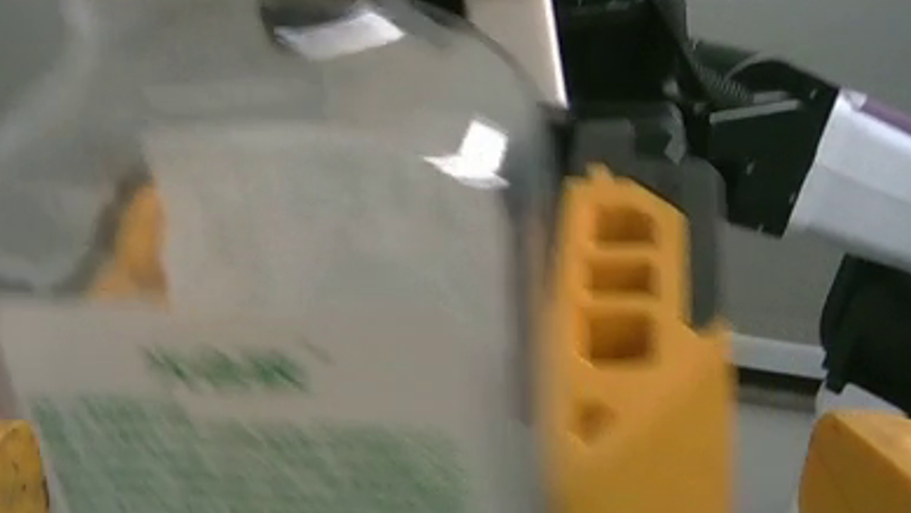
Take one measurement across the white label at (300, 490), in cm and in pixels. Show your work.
Real span: about 4.7 cm
Edge pixels: (52, 490), (499, 490)
Span in the image = 499 - 52 = 447 px
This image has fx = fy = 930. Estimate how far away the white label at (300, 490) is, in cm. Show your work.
Depth = focal length * real span / span in the image = 930 * 4.7 / 447 = 9.8 cm
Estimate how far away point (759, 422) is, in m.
0.847
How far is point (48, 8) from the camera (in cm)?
83.1
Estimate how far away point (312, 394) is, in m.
0.090
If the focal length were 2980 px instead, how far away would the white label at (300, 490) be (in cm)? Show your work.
Depth = focal length * real span / span in the image = 2980 * 4.7 / 447 = 31.3 cm
